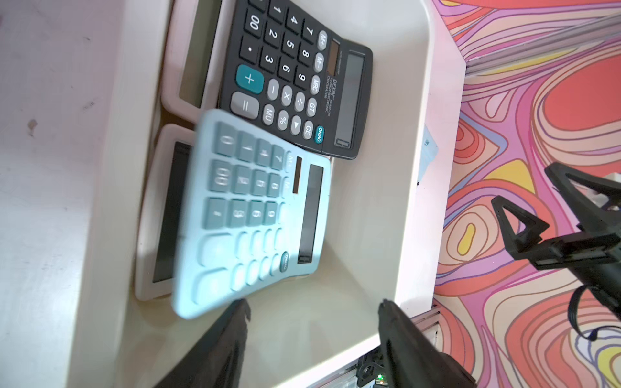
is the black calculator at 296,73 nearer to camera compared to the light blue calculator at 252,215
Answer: Nope
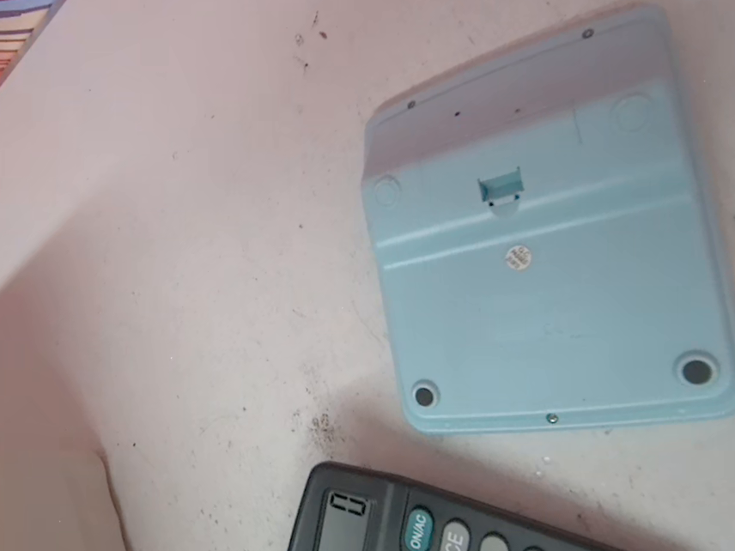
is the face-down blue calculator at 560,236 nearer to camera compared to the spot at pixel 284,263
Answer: Yep
